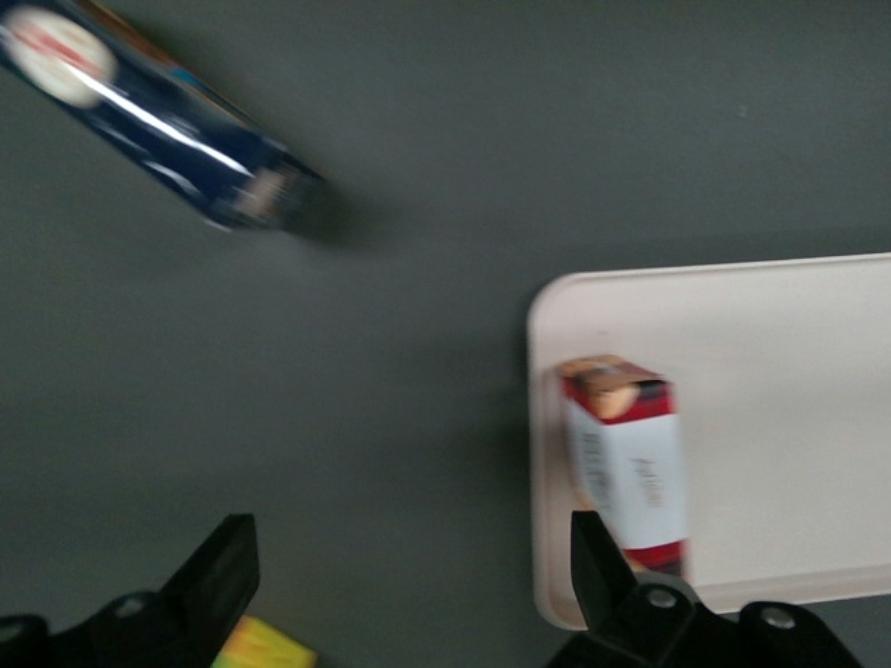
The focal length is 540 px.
Which is the closer one to the gripper tips, the red cookie box located at [627, 466] or the tray located at [780, 348]?
A: the red cookie box
B: the tray
A

